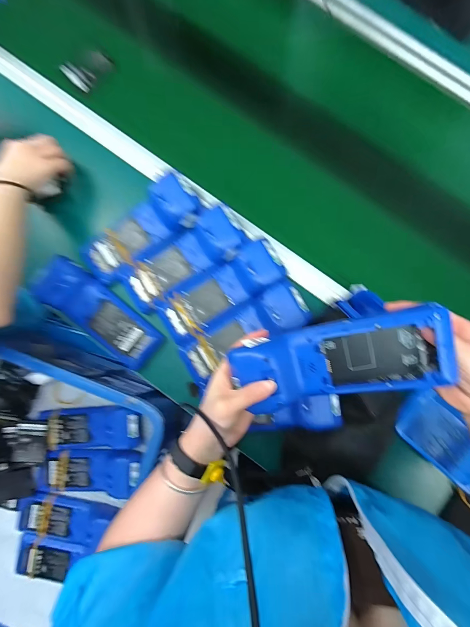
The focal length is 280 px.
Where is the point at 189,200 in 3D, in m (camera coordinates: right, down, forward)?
(-0.070, -0.181, 0.491)

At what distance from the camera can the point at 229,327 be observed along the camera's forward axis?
1.593 feet

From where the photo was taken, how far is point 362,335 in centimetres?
28.9

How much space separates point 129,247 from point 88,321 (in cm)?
14.8

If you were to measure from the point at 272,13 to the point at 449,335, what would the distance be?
0.779 meters

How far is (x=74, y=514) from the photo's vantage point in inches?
21.30

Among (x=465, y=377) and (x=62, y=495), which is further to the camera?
(x=62, y=495)

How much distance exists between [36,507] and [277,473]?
484 millimetres

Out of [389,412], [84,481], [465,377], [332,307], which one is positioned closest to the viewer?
[465,377]

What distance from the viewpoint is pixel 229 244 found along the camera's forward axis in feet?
1.547

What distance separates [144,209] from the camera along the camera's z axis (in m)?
0.517

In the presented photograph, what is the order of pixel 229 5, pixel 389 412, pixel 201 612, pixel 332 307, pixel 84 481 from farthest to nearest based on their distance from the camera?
1. pixel 229 5
2. pixel 84 481
3. pixel 332 307
4. pixel 389 412
5. pixel 201 612

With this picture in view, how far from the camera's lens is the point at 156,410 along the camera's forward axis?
38.8 centimetres

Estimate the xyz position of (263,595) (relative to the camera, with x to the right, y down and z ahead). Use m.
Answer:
(0.023, 0.222, 0.198)

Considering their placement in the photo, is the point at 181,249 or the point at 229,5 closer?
the point at 181,249

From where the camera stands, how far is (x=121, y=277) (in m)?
0.523

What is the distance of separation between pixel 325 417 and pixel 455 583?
8.59 inches

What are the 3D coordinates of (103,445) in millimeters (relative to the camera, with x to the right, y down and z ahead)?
(-240, 249, 521)

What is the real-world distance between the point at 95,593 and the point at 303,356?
0.299 metres

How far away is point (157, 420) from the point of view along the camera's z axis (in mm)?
383

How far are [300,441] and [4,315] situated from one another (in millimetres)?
454

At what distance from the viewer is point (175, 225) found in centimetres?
50.6

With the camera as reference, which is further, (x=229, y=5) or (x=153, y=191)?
(x=229, y=5)
